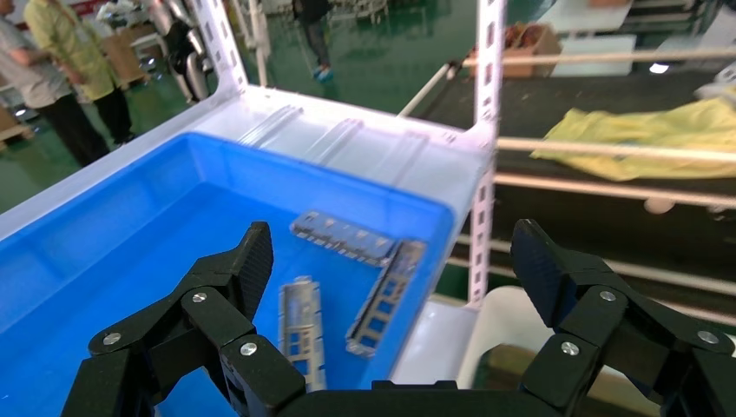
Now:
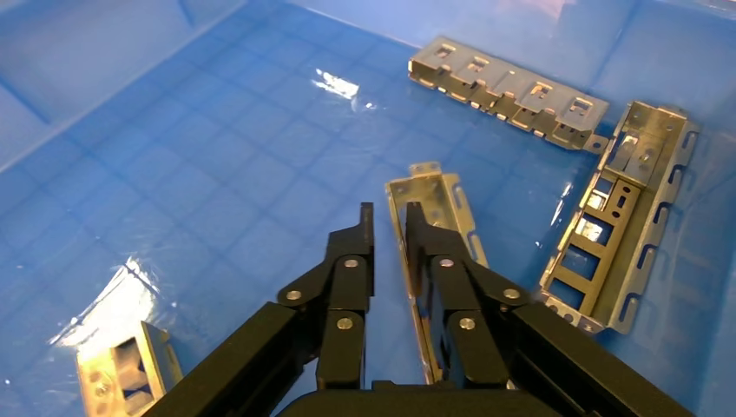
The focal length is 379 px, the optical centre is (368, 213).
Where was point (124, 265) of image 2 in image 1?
hidden
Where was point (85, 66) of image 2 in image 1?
[91, 241]
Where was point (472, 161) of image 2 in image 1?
[326, 277]
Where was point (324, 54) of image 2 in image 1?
[243, 220]
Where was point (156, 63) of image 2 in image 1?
[133, 233]
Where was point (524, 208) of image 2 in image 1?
[352, 300]
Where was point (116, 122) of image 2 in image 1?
[108, 273]
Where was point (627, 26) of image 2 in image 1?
[390, 206]
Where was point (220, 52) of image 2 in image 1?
[176, 223]
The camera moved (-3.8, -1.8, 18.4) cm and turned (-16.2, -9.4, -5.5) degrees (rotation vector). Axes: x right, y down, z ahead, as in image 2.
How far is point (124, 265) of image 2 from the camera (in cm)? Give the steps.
In image 1: hidden, so can't triangulate
Depth ≈ 19.4 cm
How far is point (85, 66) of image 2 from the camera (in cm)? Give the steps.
In image 1: (91, 241)
Lens distortion: small
Without the rotation = (91, 241) rotated by (16.2, 9.4, 5.5) degrees = (175, 113)
Disparity in x = 175 - 85 = 90 px
Pixels from centre = 175 - 368 = -193 px
Depth = (focal length × move right - pixels from centre × move ahead) / disparity = (379 × (-3.8) - (-193) × 18.4) / 90 = (-1440.2 - (-3551.2)) / 90 = 2111 / 90 = 23.5 cm
